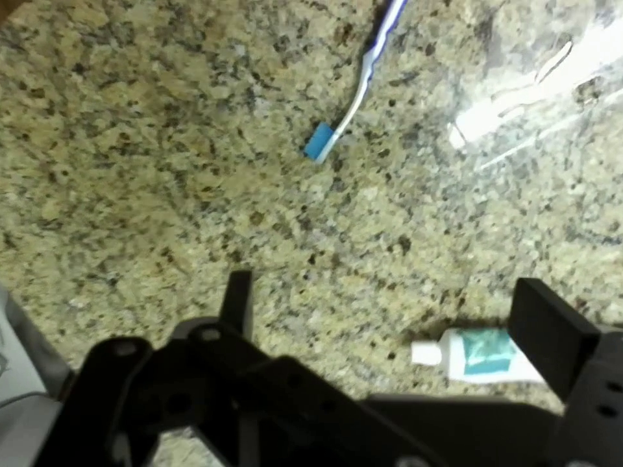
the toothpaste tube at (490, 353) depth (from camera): 326 mm
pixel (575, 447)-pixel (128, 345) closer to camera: pixel (575, 447)
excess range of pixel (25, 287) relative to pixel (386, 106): 84 mm
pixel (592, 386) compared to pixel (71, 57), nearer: pixel (592, 386)
